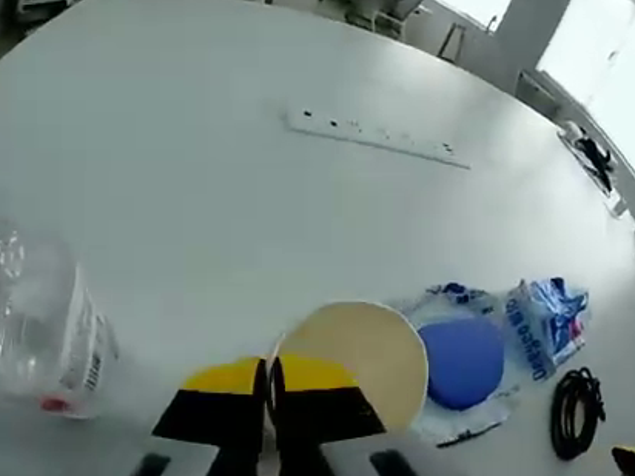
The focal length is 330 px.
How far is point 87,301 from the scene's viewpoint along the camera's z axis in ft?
0.282

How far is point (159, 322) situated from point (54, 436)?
0.333 feet

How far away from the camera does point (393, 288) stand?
25.9 centimetres

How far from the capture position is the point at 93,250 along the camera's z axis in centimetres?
18.3

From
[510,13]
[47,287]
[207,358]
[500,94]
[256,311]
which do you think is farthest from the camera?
[510,13]

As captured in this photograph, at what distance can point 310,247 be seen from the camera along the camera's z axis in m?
0.254

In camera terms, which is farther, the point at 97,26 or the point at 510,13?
the point at 510,13

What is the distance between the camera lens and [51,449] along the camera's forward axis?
0.103m

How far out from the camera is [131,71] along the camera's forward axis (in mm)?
321

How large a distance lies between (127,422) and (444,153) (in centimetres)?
47.9

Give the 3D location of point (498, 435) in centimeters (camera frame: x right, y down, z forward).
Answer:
(15.9, 16.6, 20.5)

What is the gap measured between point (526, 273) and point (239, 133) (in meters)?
0.377

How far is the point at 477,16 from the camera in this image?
2578 mm

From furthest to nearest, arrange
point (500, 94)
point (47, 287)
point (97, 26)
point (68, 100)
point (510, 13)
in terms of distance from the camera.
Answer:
1. point (510, 13)
2. point (500, 94)
3. point (97, 26)
4. point (68, 100)
5. point (47, 287)

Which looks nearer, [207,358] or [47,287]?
[47,287]

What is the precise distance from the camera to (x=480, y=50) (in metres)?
1.273

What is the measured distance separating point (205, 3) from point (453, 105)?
606 mm

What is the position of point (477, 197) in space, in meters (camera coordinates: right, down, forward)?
(0.218, -0.050, 0.402)

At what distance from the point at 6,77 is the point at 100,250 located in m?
0.343

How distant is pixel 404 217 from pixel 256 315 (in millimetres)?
183

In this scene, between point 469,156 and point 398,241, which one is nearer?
point 398,241

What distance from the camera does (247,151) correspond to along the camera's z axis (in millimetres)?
296

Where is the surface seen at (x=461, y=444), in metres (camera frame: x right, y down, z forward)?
(0.115, 0.157, 0.193)
